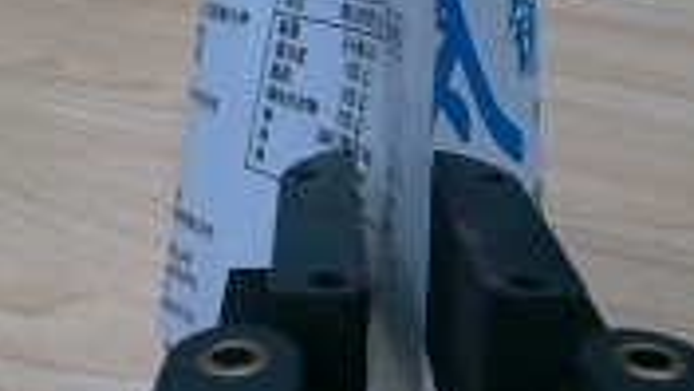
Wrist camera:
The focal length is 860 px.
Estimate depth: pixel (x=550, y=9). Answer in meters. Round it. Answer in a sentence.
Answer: From where the picture was taken, pixel (x=550, y=9) is about 0.33 m away.
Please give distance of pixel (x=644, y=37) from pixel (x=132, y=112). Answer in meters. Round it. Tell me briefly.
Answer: Between pixel (x=644, y=37) and pixel (x=132, y=112), the distance is 0.19 m.
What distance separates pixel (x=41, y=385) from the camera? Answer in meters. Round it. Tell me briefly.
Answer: The camera's distance to pixel (x=41, y=385) comes out to 0.21 m.
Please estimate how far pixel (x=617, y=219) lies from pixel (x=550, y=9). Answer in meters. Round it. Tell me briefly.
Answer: The distance from pixel (x=617, y=219) to pixel (x=550, y=9) is 0.12 m.
